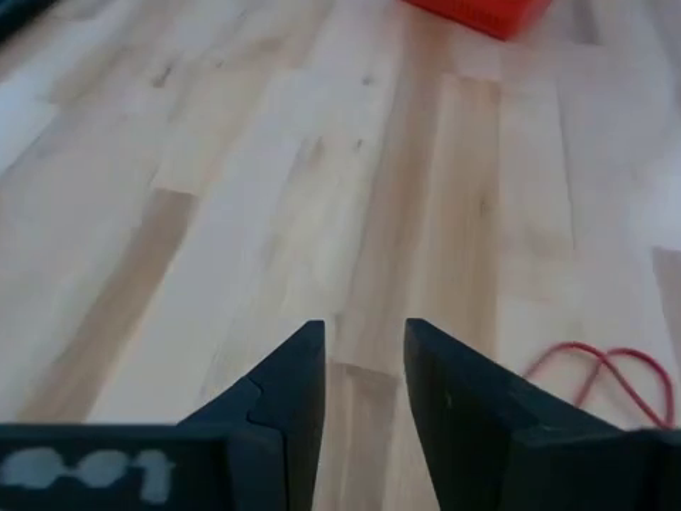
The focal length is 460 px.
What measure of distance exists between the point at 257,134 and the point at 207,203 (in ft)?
0.23

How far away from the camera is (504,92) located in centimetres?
35.8

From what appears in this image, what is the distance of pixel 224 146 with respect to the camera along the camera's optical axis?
0.30 metres

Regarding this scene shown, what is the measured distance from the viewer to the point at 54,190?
0.27 metres

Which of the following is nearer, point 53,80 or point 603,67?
point 53,80

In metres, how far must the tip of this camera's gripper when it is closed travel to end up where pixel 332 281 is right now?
0.14

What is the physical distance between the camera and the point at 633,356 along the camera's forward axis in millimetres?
228

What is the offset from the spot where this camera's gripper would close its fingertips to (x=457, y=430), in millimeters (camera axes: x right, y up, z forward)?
(13, -9, -34)

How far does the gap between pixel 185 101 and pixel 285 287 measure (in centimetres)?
18.0

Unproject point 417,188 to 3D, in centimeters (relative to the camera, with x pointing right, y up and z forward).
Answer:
(4.8, 4.2, 29.1)

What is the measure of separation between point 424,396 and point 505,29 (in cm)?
39.4

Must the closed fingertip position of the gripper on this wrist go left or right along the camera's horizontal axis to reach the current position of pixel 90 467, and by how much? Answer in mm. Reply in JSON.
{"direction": "left", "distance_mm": 26}

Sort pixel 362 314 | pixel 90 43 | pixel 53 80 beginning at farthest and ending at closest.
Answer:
pixel 90 43, pixel 53 80, pixel 362 314

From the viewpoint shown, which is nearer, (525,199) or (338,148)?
(525,199)

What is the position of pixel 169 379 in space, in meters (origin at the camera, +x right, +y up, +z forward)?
(-0.079, -0.057, 0.208)

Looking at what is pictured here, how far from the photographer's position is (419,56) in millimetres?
384

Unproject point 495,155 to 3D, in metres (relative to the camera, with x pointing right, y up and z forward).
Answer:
(0.105, 0.068, 0.314)

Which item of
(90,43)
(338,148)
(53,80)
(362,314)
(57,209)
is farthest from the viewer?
(90,43)

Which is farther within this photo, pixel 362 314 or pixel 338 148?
pixel 338 148

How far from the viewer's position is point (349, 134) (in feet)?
1.05

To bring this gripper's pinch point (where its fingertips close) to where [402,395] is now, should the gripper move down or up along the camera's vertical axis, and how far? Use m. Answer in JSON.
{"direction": "down", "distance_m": 0.043}

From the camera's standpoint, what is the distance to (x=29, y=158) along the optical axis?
11.37 inches

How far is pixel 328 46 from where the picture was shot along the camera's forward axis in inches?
15.23

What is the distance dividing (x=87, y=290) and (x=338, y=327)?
0.13 meters

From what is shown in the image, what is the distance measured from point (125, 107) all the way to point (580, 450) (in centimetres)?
35.4

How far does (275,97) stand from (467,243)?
0.18 meters

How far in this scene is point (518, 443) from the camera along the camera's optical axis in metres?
0.06
